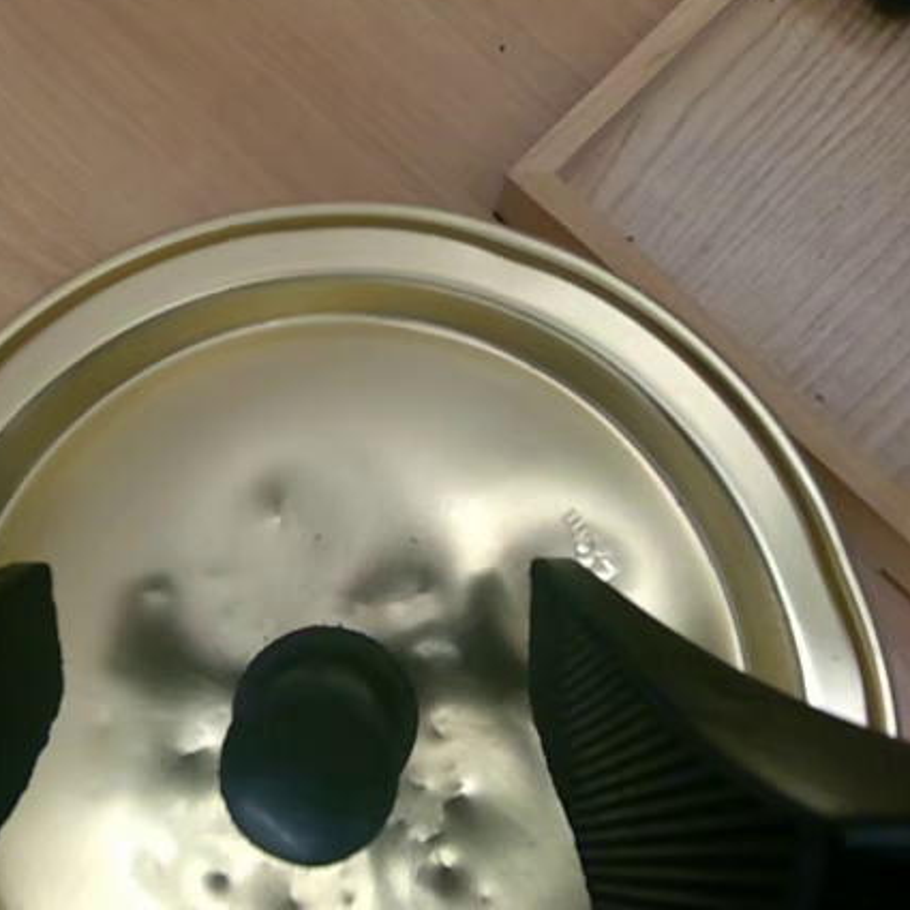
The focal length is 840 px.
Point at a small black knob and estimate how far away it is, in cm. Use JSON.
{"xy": [317, 741], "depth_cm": 10.3}
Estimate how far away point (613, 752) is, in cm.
8.7
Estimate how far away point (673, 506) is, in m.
0.137
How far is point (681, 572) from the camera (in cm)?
13.5
